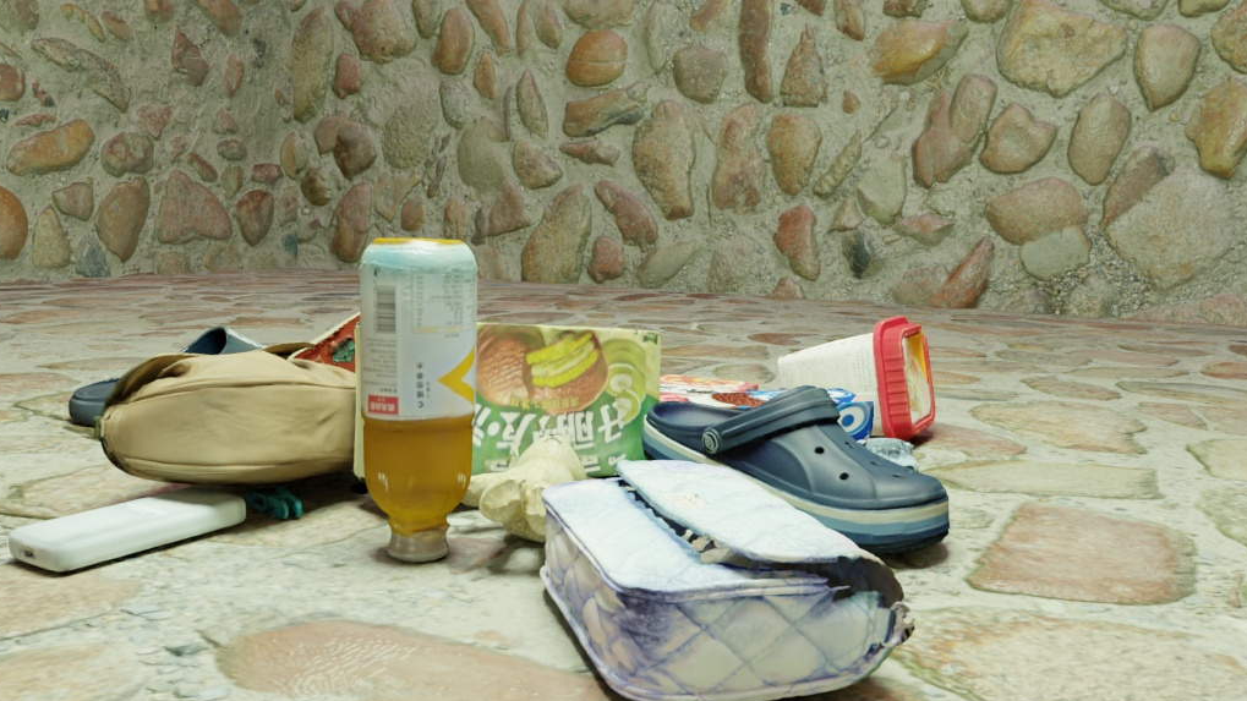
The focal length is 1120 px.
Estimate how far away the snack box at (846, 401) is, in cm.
96.5
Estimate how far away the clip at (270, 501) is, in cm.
76.8
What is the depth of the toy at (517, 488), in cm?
71.1
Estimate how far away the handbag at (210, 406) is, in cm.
79.7
